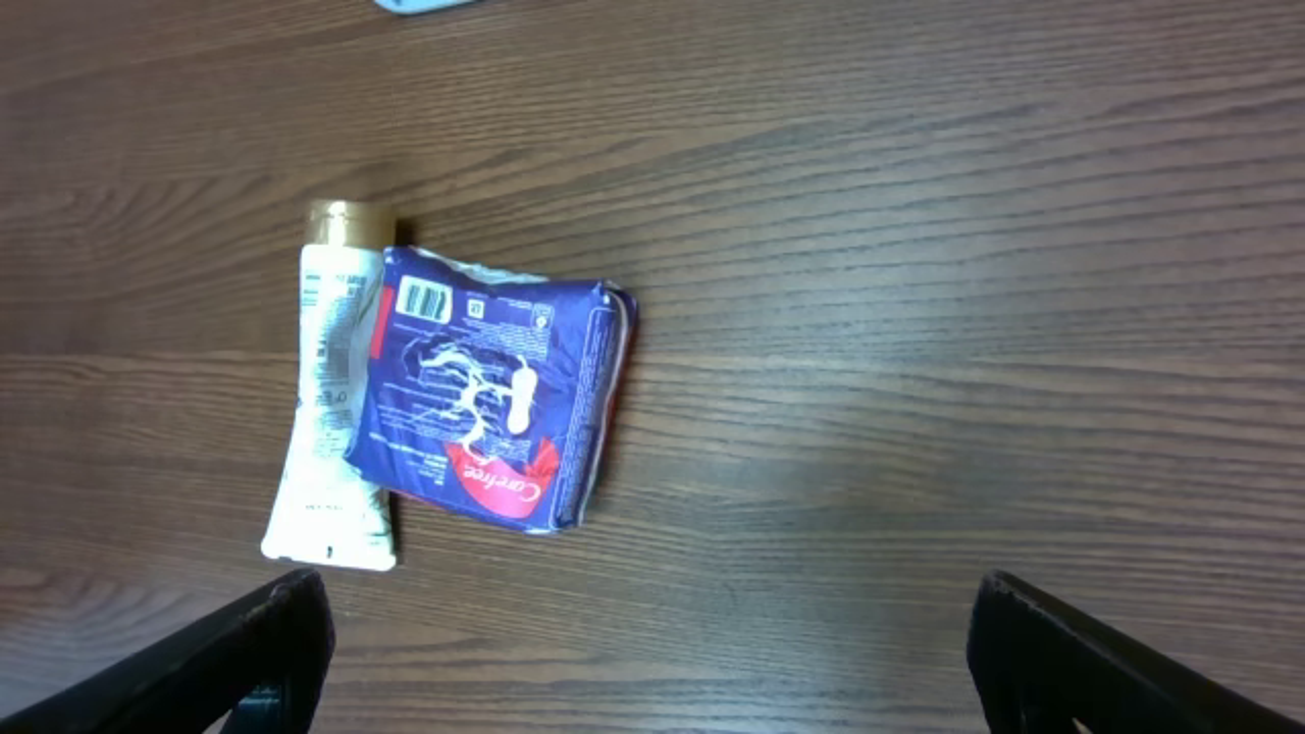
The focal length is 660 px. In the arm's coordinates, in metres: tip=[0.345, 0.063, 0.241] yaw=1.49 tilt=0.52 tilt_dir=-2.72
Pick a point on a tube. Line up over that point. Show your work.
Tube: pixel (329, 527)
Spot straight below the gripper: (781, 445)
Gap right in the picture: about -0.253 m
Gap up in the picture: about -0.055 m
Picture right, in the arm's axes = (cos(yaw), sin(yaw)) = (cos(1.49), sin(1.49)) = (0.081, 0.997)
Picture up, in the arm's axes = (-sin(yaw), cos(yaw)) = (-0.997, 0.081)
Move = gap right * picture right + gap up * picture up = -0.253 * (0.081, 0.997) + (-0.055) * (-0.997, 0.081) = (0.034, -0.257) m
Target = tip + move = (0.345, 0.063) + (0.034, -0.257) = (0.379, -0.194) m
Distance to move = sqrt(0.034^2 + (-0.257)^2) = 0.259 m
Lined up to begin with (within 0.02 m)? 0.259 >= 0.02, so no
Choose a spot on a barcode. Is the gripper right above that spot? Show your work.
Barcode: pixel (423, 298)
Spot straight below the gripper: (781, 445)
Gap right in the picture: about -0.174 m
Gap up in the picture: about 0.072 m
Picture right, in the arm's axes = (cos(yaw), sin(yaw)) = (cos(1.49), sin(1.49)) = (0.081, 0.997)
Picture up, in the arm's axes = (-sin(yaw), cos(yaw)) = (-0.997, 0.081)
Move = gap right * picture right + gap up * picture up = -0.174 * (0.081, 0.997) + 0.072 * (-0.997, 0.081) = (-0.086, -0.168) m
Target = tip + move = (0.345, 0.063) + (-0.086, -0.168) = (0.259, -0.105) m
Distance to move = sqrt((-0.086)^2 + (-0.168)^2) = 0.189 m
Lined up (within 0.02 m)? 0.189 >= 0.02, so no
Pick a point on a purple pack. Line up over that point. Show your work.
Purple pack: pixel (500, 345)
Spot straight below the gripper: (781, 445)
Gap right in the picture: about -0.130 m
Gap up in the picture: about 0.048 m
Picture right, in the arm's axes = (cos(yaw), sin(yaw)) = (cos(1.49), sin(1.49)) = (0.081, 0.997)
Picture up, in the arm's axes = (-sin(yaw), cos(yaw)) = (-0.997, 0.081)
Move = gap right * picture right + gap up * picture up = -0.130 * (0.081, 0.997) + 0.048 * (-0.997, 0.081) = (-0.058, -0.126) m
Target = tip + move = (0.345, 0.063) + (-0.058, -0.126) = (0.287, -0.063) m
Distance to move = sqrt((-0.058)^2 + (-0.126)^2) = 0.139 m
Lined up to begin with (within 0.02 m)? 0.139 >= 0.02, so no
